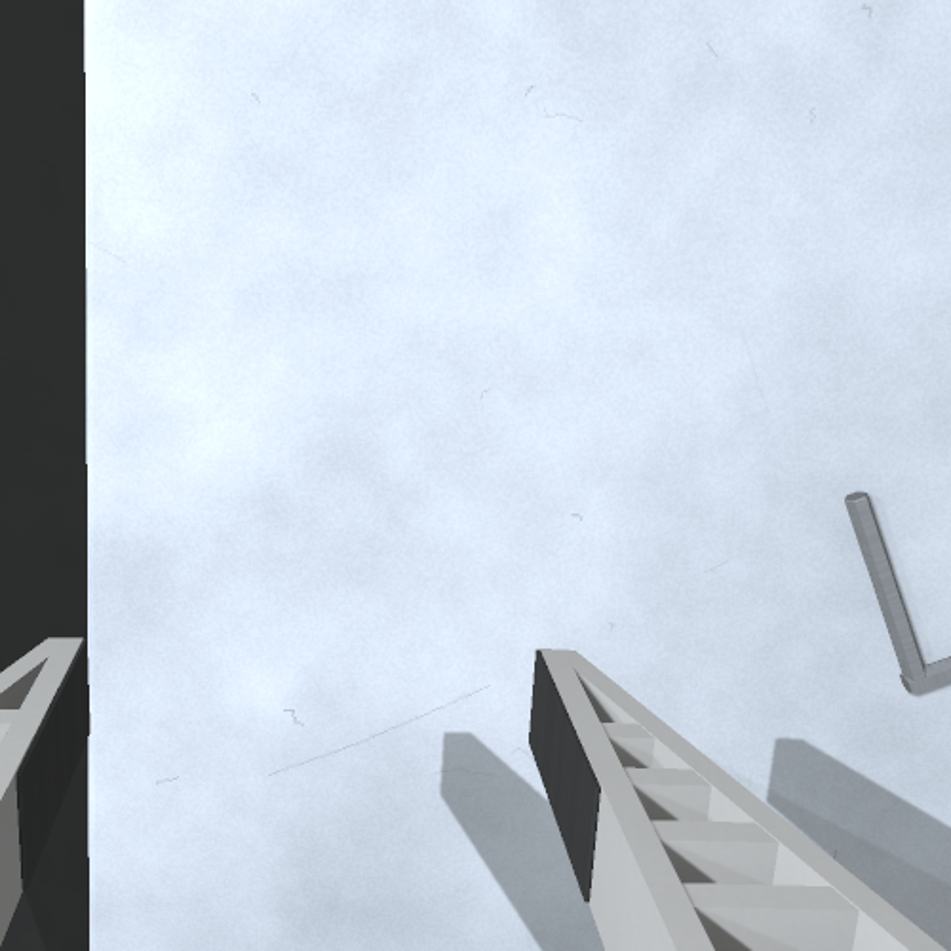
1. How far would my fingertips travel in a straight line to get to the hex key (m)?
Approx. 0.155 metres.
2. how far do the fingers have to go forward to get to the spot at column 383, row 219
(Unit: m)
Approx. 0.088 metres.
3. Lining up with the spot at column 383, row 219 — what's the left/right and up/down move for the gripper (m)?
Right: 0.015 metres, up: 0.063 metres.
4. For the fingers to point straight at the spot at column 628, row 392, how much horizontal and vertical travel is needed (m)?
Right: 0.069 metres, up: 0.026 metres.
5. How much more forward travel do the fingers need to be level with the spot at column 757, row 411 (m)?
Approx. 0.086 metres.
6. Depth to the spot at column 628, row 392, please. (Unit: m)
Approx. 0.236 metres.
7. My hand camera: how far up or down to the spot at column 757, row 411 from my aim (m)?
Up: 0.022 metres.
